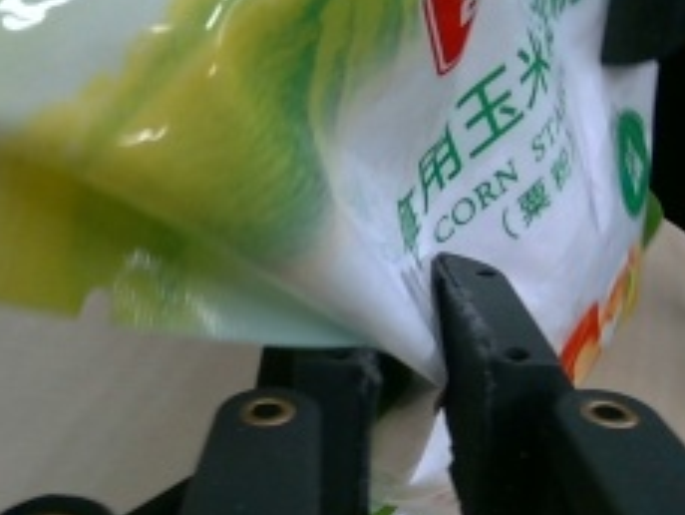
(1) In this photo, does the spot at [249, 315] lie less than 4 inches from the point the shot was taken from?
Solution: Yes
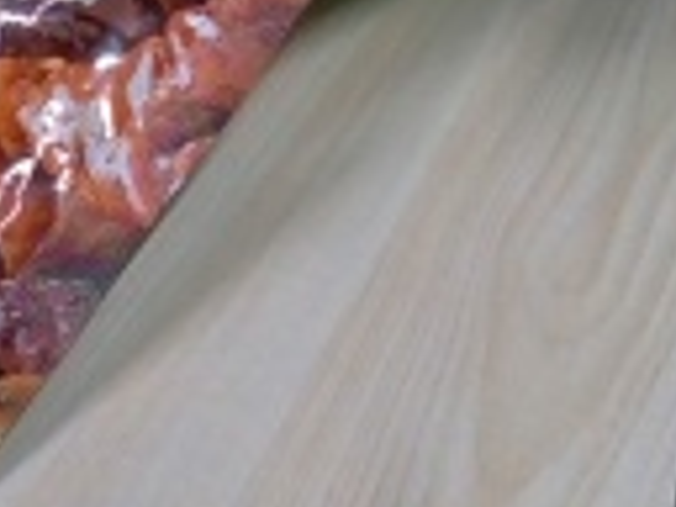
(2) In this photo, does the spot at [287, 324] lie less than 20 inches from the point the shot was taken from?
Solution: Yes
